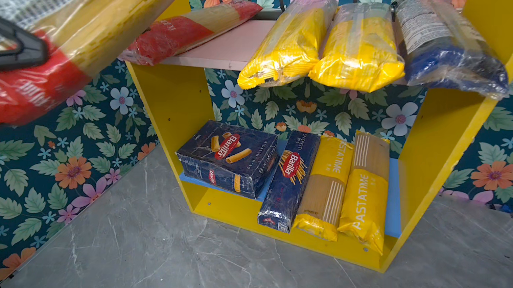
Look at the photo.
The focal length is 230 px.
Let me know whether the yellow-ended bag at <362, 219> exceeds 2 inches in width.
yes
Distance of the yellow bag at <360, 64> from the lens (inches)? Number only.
8.4
